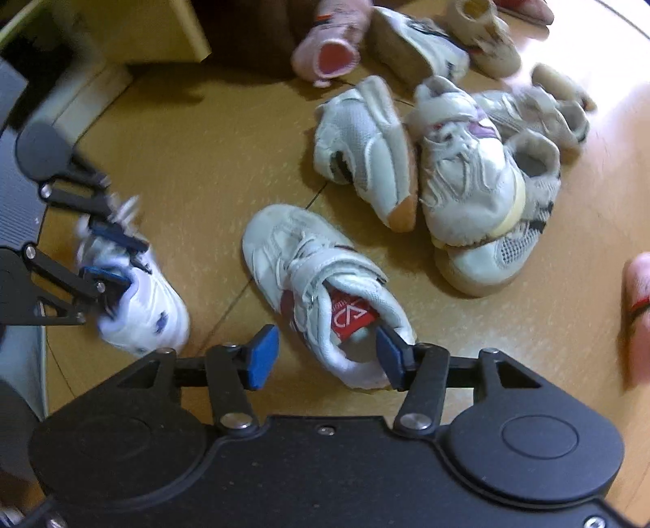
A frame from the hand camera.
depth reading for the white velcro-strap sneaker located at [317, 276] (centimeters) ... 16.9
distance from camera to the light wooden cabinet located at [162, 29] (centimeters) ... 23.1
the spot at [244, 185] to the spot at [396, 237] depth separation (centimeters) ... 4.1
d(the white velcro-strap sneaker located at [317, 276], the light wooden cabinet located at [162, 29]) (centimeters) ... 34.3
spatial distance the spot at [404, 279] to the spot at [396, 237] (centimeters) ... 3.7
distance from camera to the spot at [404, 279] (centimeters) ... 23.2
nearest pick (the spot at [373, 160], the spot at [169, 234]) ... spot at [373, 160]
